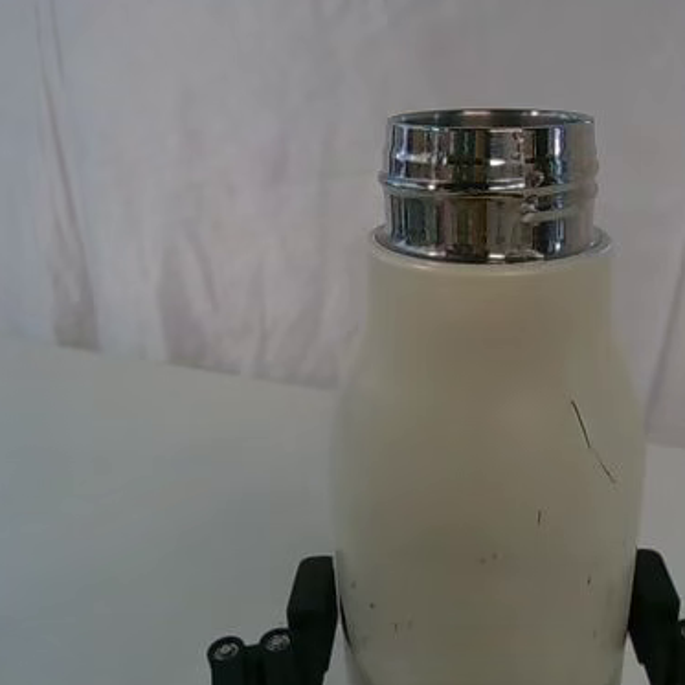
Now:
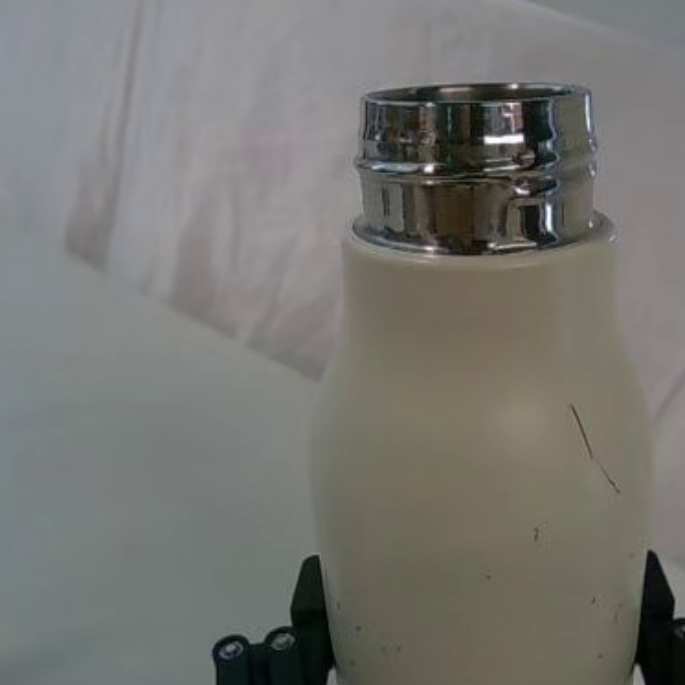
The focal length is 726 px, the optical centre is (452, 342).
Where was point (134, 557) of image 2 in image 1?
[154, 606]
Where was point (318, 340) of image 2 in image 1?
[317, 352]
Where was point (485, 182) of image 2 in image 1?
moved
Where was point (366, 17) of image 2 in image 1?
[255, 12]
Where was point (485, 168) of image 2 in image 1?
moved
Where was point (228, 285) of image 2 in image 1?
[216, 326]
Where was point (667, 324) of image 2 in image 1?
[652, 214]
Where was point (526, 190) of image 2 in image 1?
moved
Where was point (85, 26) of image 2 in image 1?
[5, 121]
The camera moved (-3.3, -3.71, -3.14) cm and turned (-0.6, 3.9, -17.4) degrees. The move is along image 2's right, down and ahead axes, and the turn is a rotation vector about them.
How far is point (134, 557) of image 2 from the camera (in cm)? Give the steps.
Match in image 1: (154, 606)
Lens distortion: small
With the camera's turn undone = (154, 606) rotated by (0.6, -3.9, 17.4) degrees = (29, 495)
Parallax in x = 29 - 134 = -105 px
Pixels from centre = 29 - 452 = -423 px
Depth = (focal length * move right - pixels from centre * move ahead) / parallax = (726 * (-3.3) - (-423) * (-3.14)) / (-105) = (-2395.8 - 1328.22) / (-105) = -3724.02 / (-105) = 35.5 cm
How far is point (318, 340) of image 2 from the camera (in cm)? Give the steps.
Match in image 1: (317, 352)
Lens distortion: small
With the camera's turn undone = (317, 352) rotated by (0.6, -3.9, 17.4) degrees = (270, 296)
Parallax in x = 270 - 318 = -48 px
Pixels from centre = 270 - 452 = -182 px
Depth = (focal length * move right - pixels from centre * move ahead) / parallax = (726 * (-3.3) - (-182) * (-3.14)) / (-48) = (-2395.8 - 571.48) / (-48) = -2967.28 / (-48) = 61.8 cm
